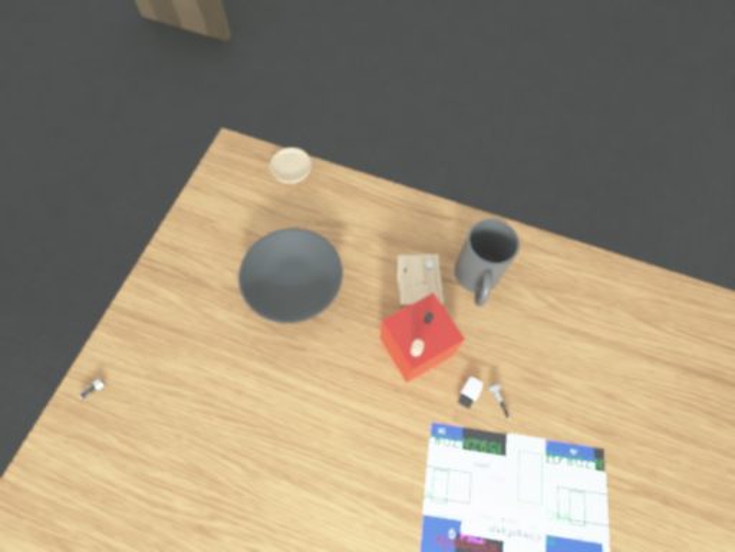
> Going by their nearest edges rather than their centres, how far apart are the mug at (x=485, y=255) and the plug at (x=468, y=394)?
8.8 cm.
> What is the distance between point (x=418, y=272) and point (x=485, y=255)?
10.3 cm.
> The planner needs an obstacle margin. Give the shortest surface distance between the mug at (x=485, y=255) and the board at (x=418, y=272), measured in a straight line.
2.1 cm.
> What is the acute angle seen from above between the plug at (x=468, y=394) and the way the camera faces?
30°.
